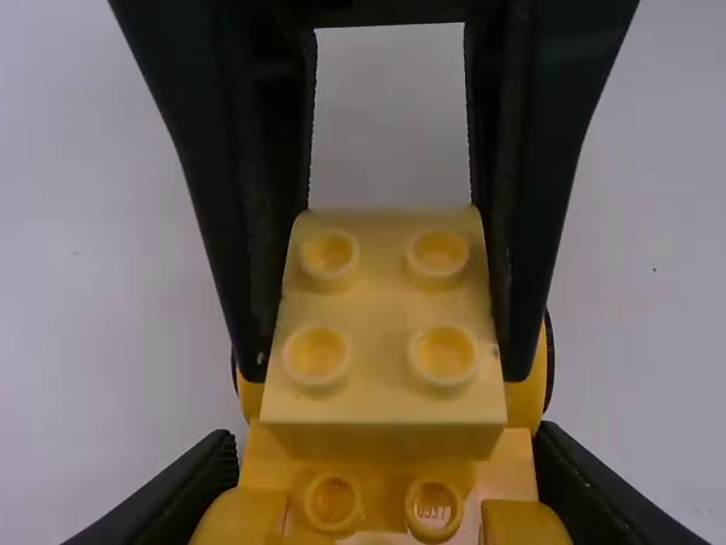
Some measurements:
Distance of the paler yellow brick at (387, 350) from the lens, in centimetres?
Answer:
7.1 centimetres.
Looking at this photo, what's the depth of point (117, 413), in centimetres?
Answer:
11.1 centimetres.
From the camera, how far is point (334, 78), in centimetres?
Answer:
18.3 centimetres.
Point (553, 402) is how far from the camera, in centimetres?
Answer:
10.7 centimetres.
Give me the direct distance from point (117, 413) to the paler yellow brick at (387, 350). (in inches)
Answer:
3.0 inches.
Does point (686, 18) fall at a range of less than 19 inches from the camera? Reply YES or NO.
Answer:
YES.
